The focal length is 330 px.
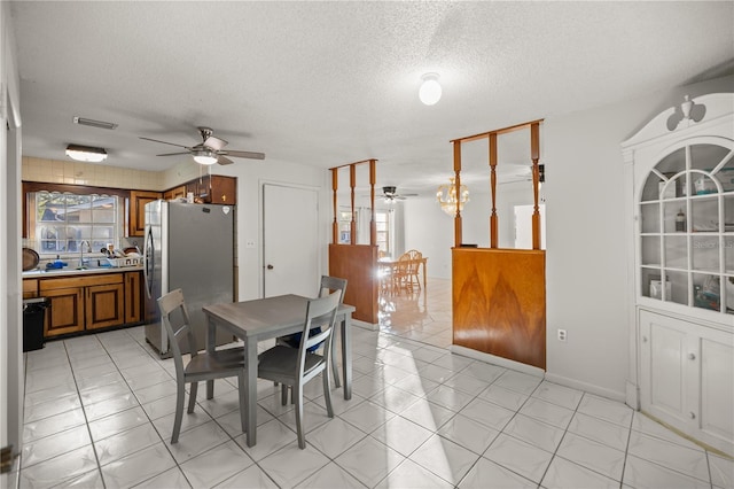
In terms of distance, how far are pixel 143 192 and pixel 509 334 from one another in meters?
5.66

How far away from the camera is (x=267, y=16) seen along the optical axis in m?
1.61

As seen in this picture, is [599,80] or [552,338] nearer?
[599,80]

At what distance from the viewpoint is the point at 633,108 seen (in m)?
2.51

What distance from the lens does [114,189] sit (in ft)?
16.5

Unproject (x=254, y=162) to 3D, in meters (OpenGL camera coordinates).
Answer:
(-1.51, 1.10, -4.40)

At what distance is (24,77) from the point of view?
2.15m

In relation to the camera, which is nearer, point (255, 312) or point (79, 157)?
point (255, 312)

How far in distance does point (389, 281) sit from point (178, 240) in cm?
472

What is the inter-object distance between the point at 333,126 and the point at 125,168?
12.6ft

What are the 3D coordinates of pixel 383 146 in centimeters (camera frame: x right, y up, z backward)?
(20, 118, -396)

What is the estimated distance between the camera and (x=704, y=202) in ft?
6.97

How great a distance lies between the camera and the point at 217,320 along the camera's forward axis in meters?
2.38

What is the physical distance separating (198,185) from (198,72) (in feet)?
7.62

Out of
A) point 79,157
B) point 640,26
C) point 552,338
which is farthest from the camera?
point 79,157

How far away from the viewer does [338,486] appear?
5.71 ft

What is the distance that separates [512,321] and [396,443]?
1.73m

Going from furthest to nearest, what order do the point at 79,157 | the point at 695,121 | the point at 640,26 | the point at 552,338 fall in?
the point at 79,157 → the point at 552,338 → the point at 695,121 → the point at 640,26

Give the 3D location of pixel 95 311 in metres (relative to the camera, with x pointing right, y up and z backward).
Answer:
(-3.59, -0.89, -4.35)

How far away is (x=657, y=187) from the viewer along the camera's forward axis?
2342 mm

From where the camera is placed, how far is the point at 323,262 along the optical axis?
5.22 meters

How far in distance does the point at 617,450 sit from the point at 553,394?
72 centimetres
